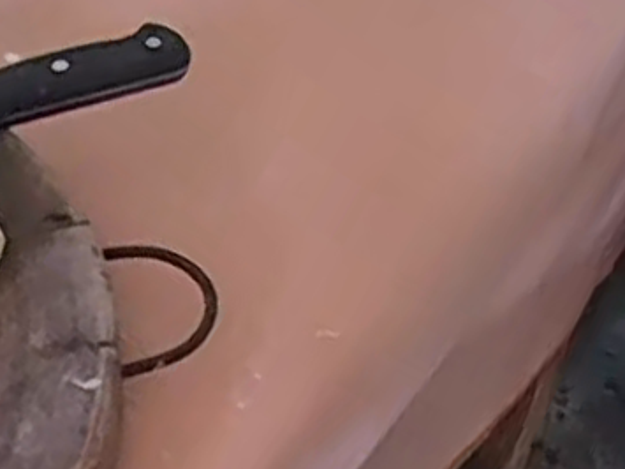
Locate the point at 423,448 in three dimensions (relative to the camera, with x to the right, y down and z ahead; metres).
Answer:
(0.101, 0.194, 1.024)

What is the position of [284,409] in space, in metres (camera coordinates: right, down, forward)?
(-0.011, 0.068, 0.437)

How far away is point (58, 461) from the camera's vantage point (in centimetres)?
35.2

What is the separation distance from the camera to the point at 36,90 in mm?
466

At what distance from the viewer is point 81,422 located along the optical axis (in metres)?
0.363

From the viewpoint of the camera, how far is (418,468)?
1.024 meters

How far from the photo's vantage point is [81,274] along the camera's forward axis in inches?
16.27

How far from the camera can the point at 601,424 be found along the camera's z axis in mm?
1276

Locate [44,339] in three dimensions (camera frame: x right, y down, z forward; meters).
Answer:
(-0.092, 0.036, 0.389)

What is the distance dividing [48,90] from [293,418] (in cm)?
16.9

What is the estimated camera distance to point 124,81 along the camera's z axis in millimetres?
479

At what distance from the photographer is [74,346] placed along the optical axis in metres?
0.388

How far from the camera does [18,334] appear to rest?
1.279 feet
